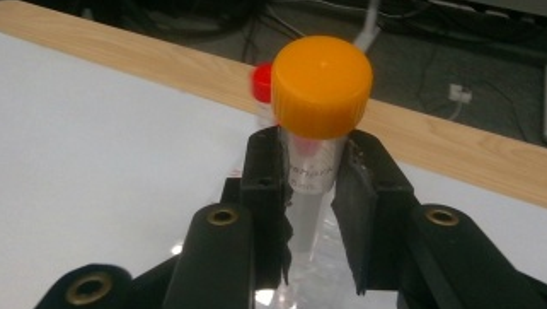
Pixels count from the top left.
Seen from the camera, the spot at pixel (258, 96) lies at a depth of 18.0 centimeters.
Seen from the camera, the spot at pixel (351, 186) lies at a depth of 8.6 centimeters.
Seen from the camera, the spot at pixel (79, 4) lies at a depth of 139.2 centimeters.
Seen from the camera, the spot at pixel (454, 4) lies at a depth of 183.4 centimeters.
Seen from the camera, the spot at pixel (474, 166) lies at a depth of 33.7 centimeters.
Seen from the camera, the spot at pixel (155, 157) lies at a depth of 31.2 centimeters.
